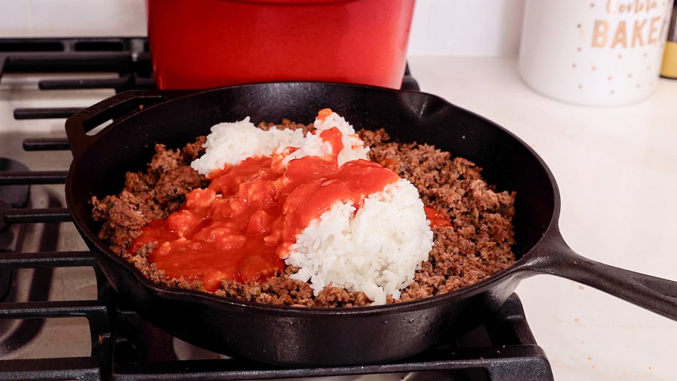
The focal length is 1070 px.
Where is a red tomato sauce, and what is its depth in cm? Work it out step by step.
Position in the image: (255, 215)
Edge pixels: (152, 262), (373, 162)
Size in the image = √((373 − 152)² + (262 − 162)²) = 243 px
Real size ≈ 15.3 cm
Depth = focal length × real size ÷ size in the image = 1070 × 15.3 ÷ 243 = 67.4 cm
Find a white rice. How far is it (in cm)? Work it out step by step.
Position in the image: (343, 228)
Edge pixels: (223, 122), (412, 275)
Size in the image = √((412 − 223)² + (275 − 122)²) = 243 px
Real size ≈ 14.9 cm
Depth = focal length × real size ÷ size in the image = 1070 × 14.9 ÷ 243 = 65.6 cm
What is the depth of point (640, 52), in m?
0.93
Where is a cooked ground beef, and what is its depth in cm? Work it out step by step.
Position in the image: (413, 163)
Edge pixels: (95, 218), (511, 228)
Size in the image = √((511 − 95)² + (228 − 218)²) = 416 px
Real size ≈ 27.5 cm
Depth = focal length × real size ÷ size in the image = 1070 × 27.5 ÷ 416 = 70.7 cm
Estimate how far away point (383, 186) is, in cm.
67.5
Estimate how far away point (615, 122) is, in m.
0.95
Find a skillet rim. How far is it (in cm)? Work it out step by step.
Position in the image: (305, 311)
Edge pixels: (68, 202), (562, 240)
Size in the image = √((562 − 68)² + (240 − 202)²) = 495 px
Real size ≈ 25.9 cm
Depth = focal length × real size ÷ size in the image = 1070 × 25.9 ÷ 495 = 56.0 cm
